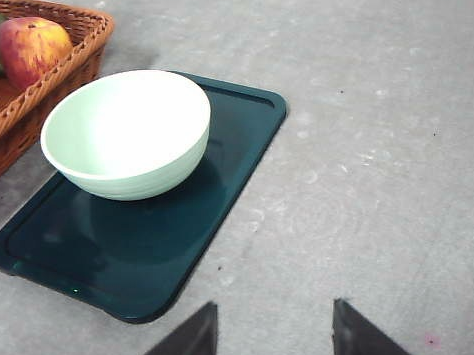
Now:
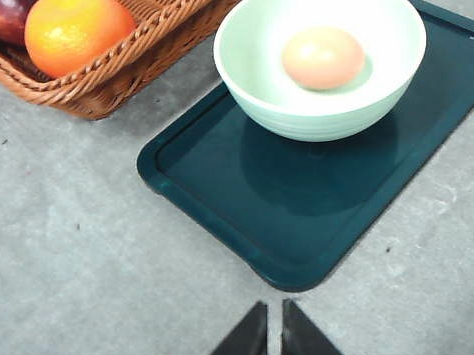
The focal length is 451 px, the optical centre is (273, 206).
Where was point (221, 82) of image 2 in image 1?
[56, 169]
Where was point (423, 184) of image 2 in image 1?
[238, 212]
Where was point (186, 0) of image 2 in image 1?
[11, 110]
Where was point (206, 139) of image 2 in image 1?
[51, 219]
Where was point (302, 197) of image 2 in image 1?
[143, 245]
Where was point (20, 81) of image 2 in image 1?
out of view
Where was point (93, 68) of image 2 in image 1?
out of view
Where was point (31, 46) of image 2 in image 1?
out of view
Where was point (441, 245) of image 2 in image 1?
[258, 253]
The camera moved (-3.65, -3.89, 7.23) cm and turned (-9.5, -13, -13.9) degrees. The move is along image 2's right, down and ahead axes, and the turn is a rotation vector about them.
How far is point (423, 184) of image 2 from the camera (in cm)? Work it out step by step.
In image 1: (238, 212)
Lens distortion: small
Corrected for the turn = (238, 212) rotated by (9.5, 13, 13.9) degrees = (349, 141)
Shift in x = 349 − 423 = -74 px
Pixels from centre = 349 − 273 = 76 px
Depth = (focal length × move right − pixels from centre × move ahead) ÷ shift = (451 × (-3.65) − 76 × 7.23) ÷ (-74) = (-1646.15 − 549.48) ÷ (-74) = -2195.63 ÷ (-74) = 29.7 cm
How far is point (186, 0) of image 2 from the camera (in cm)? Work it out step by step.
In image 1: (11, 110)
Lens distortion: small
Corrected for the turn = (11, 110) rotated by (9.5, 13, 13.9) degrees = (160, -6)
Shift in x = 160 − 186 = -26 px
Pixels from centre = 160 − 273 = -113 px
Depth = (focal length × move right − pixels from centre × move ahead) ÷ shift = (451 × (-3.65) − (-113) × 7.23) ÷ (-26) = (-1646.15 − (-816.99)) ÷ (-26) = -829.16 ÷ (-26) = 31.9 cm
